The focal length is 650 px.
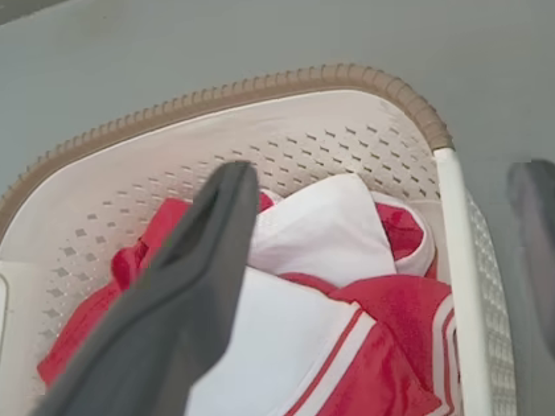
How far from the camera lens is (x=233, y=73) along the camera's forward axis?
520mm

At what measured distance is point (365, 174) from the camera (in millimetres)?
366

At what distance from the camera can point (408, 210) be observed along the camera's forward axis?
14.36 inches

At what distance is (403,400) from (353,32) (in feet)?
0.87

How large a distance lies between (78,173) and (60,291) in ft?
0.24

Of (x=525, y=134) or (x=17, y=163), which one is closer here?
(x=525, y=134)

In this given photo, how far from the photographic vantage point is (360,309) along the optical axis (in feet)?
1.14

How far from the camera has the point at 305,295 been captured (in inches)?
14.10

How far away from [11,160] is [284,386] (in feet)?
1.35

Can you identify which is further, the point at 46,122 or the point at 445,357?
the point at 46,122

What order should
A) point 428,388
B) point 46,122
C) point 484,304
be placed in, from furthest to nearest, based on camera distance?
1. point 46,122
2. point 428,388
3. point 484,304

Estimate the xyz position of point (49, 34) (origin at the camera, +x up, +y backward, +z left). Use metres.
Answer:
(0.177, -0.673, 0.230)

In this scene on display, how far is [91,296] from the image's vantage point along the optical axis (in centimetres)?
42.0

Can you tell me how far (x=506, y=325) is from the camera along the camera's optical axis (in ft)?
1.07

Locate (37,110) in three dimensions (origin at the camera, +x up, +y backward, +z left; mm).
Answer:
(96, -648, 228)

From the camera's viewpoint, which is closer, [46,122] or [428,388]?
[428,388]

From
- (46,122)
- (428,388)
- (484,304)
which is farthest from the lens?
(46,122)

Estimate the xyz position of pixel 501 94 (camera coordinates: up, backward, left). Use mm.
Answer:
(71, -389, -142)

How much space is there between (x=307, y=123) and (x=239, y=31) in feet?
0.76

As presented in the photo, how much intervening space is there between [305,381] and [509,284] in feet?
0.41

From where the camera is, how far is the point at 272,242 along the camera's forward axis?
379 millimetres

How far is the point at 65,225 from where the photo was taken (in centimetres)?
41.0

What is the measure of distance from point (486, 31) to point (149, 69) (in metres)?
0.30
